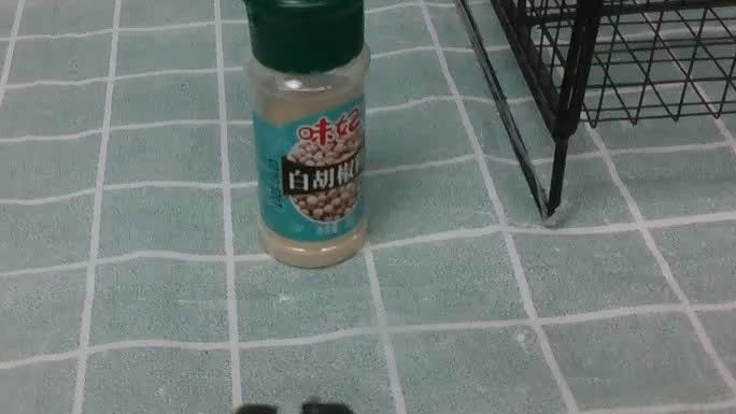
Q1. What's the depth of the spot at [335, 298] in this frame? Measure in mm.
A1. 317 mm.

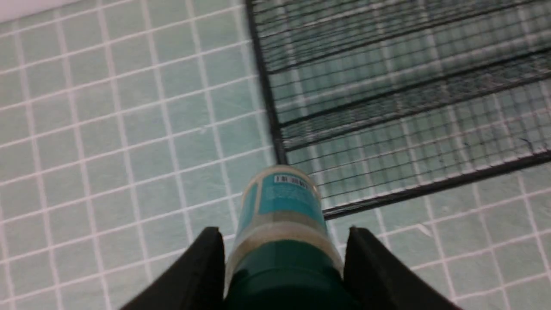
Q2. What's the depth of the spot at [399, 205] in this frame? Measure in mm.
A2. 391 mm.

